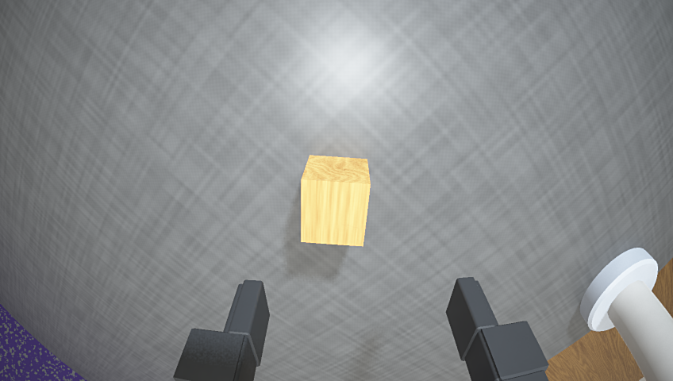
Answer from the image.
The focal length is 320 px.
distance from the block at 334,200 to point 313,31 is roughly eight centimetres
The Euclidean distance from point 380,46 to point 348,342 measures twenty-two centimetres.
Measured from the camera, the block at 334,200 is fourteen centimetres away.
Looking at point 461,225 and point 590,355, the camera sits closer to point 461,225.
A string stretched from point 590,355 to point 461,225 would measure two hundred fifty-three centimetres.
